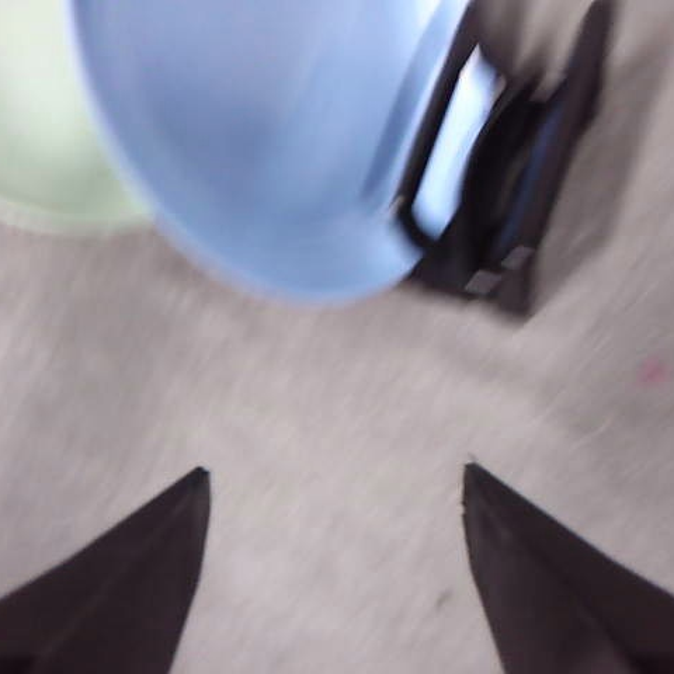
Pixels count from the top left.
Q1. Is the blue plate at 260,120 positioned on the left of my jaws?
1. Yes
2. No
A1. 1.

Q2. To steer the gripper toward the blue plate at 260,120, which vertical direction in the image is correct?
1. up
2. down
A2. 1.

